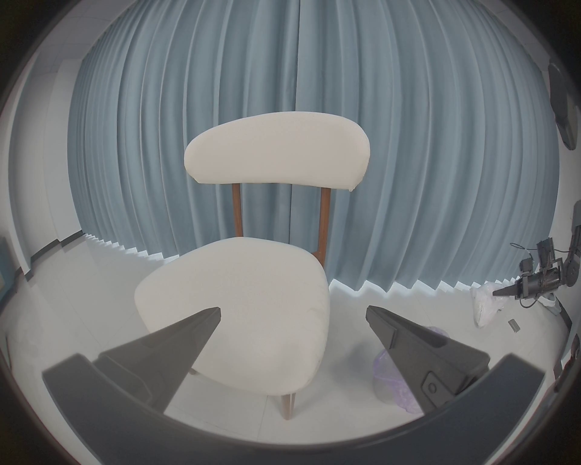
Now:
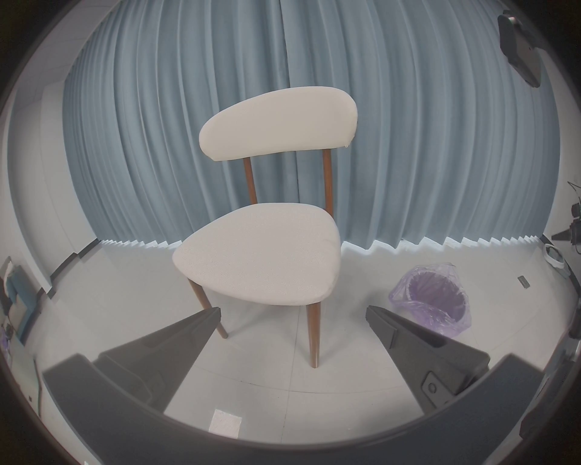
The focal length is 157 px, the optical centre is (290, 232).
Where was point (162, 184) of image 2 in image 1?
[150, 191]
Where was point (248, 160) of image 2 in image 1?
[238, 186]
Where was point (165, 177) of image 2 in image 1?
[154, 184]
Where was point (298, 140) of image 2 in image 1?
[296, 173]
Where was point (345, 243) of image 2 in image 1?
[334, 281]
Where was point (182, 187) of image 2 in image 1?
[169, 199]
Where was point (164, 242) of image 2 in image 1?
[144, 252]
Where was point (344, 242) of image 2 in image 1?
[333, 281]
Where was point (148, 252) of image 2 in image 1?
[128, 257]
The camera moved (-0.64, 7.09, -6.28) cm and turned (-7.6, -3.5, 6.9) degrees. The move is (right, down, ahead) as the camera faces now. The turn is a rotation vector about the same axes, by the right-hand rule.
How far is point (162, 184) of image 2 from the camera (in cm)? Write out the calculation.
Same point in image 1: (150, 191)
Lens distortion: too large to triangulate
Depth by eye ≈ 87.8 cm
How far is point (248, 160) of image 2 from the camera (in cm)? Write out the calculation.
Same point in image 1: (238, 186)
Lens distortion: too large to triangulate
Depth by eye ≈ 55.7 cm
